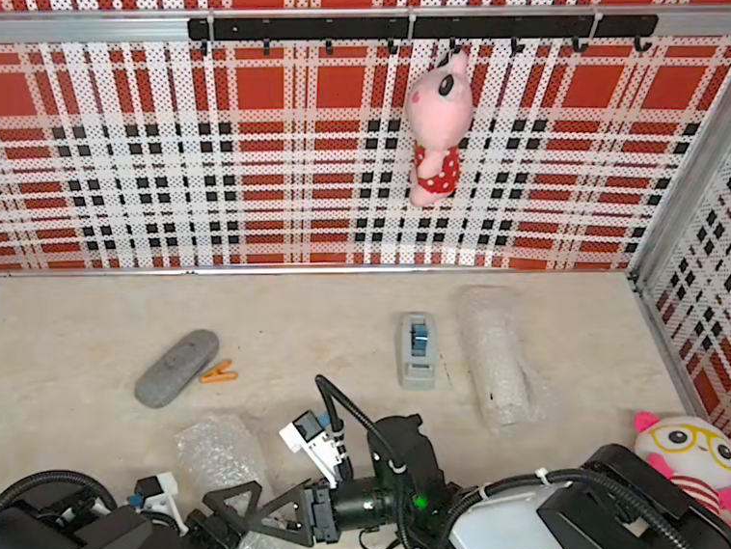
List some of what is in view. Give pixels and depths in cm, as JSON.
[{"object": "grey tape dispenser", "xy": [418, 333], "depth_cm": 108.1}, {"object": "pink hanging plush toy", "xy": [436, 113], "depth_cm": 92.4}]
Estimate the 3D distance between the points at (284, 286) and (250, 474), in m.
0.45
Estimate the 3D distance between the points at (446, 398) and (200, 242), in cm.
50.7
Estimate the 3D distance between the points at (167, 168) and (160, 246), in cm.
17.7
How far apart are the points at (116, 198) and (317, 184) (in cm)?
33.5
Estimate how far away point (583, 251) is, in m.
1.24
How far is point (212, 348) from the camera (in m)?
1.10
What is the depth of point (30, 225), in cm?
120.0
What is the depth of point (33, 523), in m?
0.54
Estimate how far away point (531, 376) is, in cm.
101.6
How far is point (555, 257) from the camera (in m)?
1.26
